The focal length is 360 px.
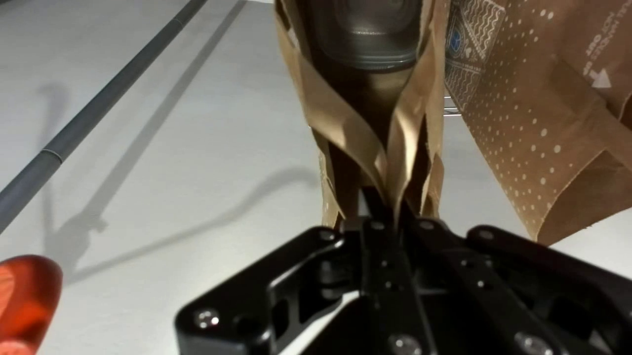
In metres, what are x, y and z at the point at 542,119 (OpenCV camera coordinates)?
(0.156, -0.041, 0.253)

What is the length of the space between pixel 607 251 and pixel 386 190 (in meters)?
0.671

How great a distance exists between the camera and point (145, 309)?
489mm

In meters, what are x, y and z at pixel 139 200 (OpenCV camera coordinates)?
(-0.306, 0.038, 0.621)

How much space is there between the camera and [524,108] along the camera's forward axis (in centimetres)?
27.5

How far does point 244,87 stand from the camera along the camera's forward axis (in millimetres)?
901

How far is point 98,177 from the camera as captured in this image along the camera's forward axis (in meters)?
0.649

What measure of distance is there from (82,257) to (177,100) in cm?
42.7

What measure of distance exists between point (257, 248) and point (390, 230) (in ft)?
1.540

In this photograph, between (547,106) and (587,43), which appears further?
(547,106)

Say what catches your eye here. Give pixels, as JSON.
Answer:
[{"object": "grey plastic container", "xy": [370, 49]}]

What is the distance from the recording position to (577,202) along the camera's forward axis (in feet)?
0.825

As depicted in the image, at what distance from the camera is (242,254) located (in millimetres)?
563

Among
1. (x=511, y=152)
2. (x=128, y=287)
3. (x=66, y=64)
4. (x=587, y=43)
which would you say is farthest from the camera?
(x=66, y=64)

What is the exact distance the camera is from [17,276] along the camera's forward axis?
150 millimetres

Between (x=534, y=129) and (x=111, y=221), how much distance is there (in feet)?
1.953

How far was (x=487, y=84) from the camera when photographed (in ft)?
1.119

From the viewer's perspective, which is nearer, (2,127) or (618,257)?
(618,257)
